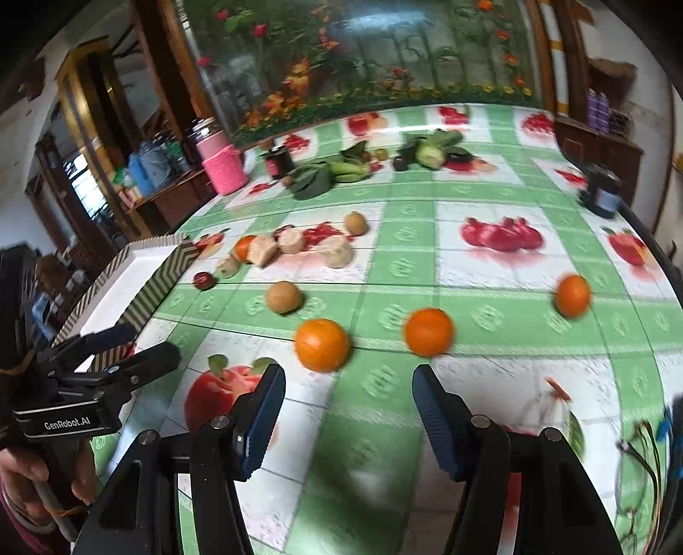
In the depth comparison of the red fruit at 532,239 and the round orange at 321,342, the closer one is the round orange.
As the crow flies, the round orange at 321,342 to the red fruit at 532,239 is 22.1 cm.
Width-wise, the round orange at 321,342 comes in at 3.5 cm.
